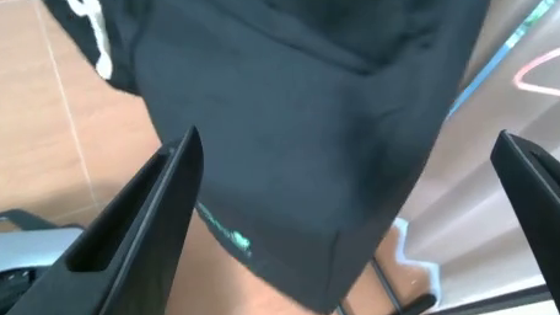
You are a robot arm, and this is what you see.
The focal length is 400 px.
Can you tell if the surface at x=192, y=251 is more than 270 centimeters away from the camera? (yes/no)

no

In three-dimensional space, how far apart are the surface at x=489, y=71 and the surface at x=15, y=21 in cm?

146.1 centimeters

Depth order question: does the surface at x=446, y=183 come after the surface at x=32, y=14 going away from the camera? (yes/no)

no

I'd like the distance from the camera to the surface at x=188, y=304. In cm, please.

108.3 centimeters

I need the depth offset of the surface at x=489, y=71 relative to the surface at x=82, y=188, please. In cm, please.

-43.3 centimeters

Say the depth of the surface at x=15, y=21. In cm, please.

138.8 centimeters

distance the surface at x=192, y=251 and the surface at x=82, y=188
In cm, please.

35.6 centimeters

